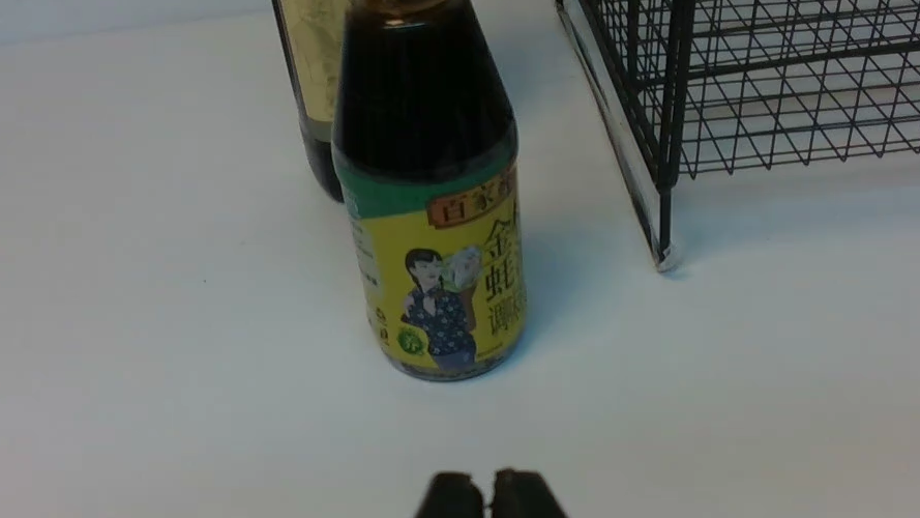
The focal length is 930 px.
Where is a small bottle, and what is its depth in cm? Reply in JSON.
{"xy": [431, 180], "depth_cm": 26.8}
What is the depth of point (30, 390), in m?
0.34
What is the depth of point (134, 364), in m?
0.34
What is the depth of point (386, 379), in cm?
33.2
